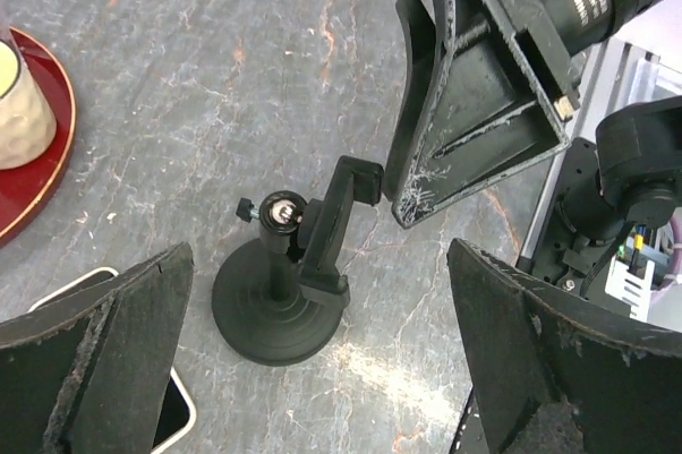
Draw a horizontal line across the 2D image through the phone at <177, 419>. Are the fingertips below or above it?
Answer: The fingertips appear above the phone at <177, 419> in the 2D image.
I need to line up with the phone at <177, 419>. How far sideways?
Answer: Best guess: 4.3 in left.
